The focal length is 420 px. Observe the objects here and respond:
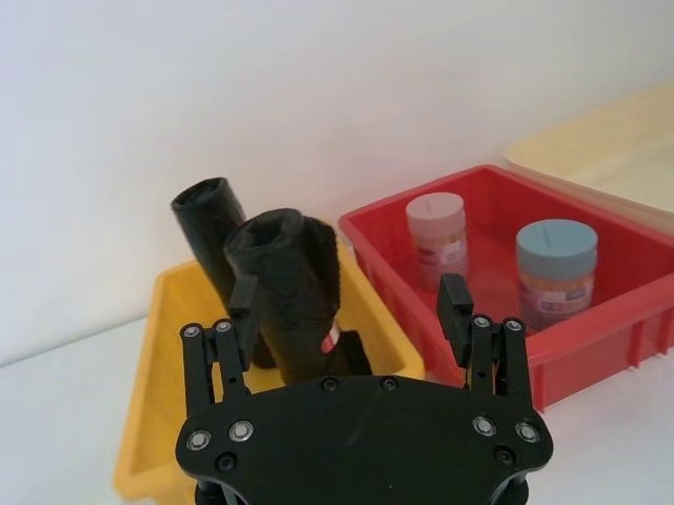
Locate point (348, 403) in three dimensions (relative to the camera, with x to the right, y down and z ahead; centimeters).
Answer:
(0.3, 4.3, 11.4)

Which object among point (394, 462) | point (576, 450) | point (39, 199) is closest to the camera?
point (394, 462)

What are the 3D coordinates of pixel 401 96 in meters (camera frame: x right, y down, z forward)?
(0.074, -0.176, 0.485)

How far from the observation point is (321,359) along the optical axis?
0.774ft

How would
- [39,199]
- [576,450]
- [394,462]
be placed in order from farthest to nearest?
[39,199] → [576,450] → [394,462]

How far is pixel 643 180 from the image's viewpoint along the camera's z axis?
0.523m

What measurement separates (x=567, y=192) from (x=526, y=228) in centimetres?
9.4

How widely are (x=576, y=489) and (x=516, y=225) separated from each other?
0.846 feet

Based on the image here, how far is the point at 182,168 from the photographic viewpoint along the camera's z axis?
1.406ft

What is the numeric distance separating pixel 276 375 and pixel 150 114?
10.88 inches

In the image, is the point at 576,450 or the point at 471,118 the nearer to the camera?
the point at 576,450

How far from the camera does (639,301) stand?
0.249 metres

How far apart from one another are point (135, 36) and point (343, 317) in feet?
1.035

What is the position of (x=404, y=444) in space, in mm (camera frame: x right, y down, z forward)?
(17, 50, 103)

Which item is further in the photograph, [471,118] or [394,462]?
[471,118]

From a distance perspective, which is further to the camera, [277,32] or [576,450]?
[277,32]

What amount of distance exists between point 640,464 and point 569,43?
47.1 centimetres

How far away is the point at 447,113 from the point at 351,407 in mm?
469

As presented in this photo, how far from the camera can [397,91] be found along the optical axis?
0.482 m

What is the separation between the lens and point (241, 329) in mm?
155

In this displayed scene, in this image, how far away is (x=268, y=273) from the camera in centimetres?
19.8

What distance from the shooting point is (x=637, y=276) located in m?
0.299

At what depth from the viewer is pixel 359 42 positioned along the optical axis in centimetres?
44.6
